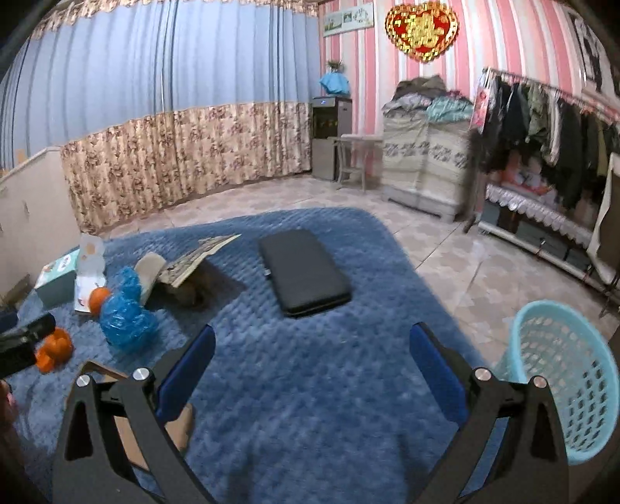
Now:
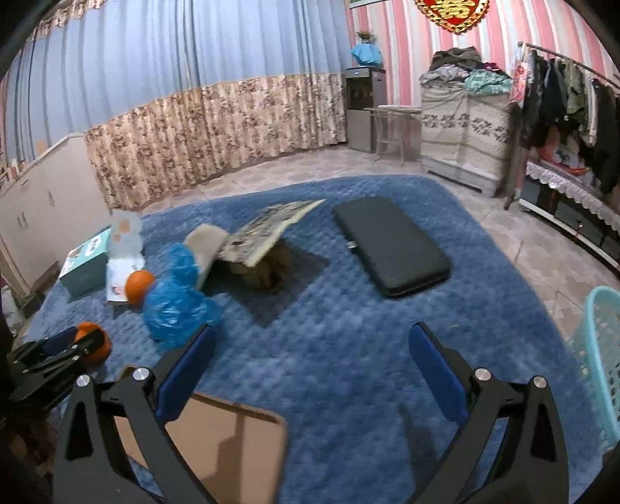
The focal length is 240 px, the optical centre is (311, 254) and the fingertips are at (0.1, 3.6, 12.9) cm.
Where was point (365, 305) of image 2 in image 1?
[267, 322]
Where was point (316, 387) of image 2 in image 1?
[217, 381]
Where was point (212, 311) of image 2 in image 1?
[148, 320]
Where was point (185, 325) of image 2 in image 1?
[127, 328]
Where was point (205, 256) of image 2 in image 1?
[149, 278]
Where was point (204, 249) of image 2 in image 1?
[149, 272]
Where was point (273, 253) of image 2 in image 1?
[196, 278]
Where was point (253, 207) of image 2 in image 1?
[196, 238]
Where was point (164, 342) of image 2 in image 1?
[114, 342]
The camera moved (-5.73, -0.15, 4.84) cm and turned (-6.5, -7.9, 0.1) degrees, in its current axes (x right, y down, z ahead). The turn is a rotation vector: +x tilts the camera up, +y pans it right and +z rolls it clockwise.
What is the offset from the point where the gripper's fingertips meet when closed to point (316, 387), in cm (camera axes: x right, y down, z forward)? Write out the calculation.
Same point in image 1: (217, 381)
Lens distortion: too large to triangulate
Estimated depth: about 14.4 cm
Right of the camera: about 0.3 cm
Down from the camera: about 9.0 cm
From the fingertips = (right, down, depth) - fingertips = (0.3, 9.0, 14.4) - (0.1, 3.6, 12.9) = (0.2, 5.4, 1.5) cm
Would closing now pinch that exact spot? no
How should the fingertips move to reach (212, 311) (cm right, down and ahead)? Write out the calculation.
Same point in image 1: (148, 320)
Lens distortion: too large to triangulate
Estimated depth: about 16.9 cm
Right of the camera: about -7.5 cm
Down from the camera: about 4.3 cm
From the fingertips = (right, down, depth) - fingertips = (-7.5, 4.3, 16.9) - (0.1, 3.6, 12.9) = (-7.6, 0.7, 4.0) cm
Would closing now pinch that exact spot? no
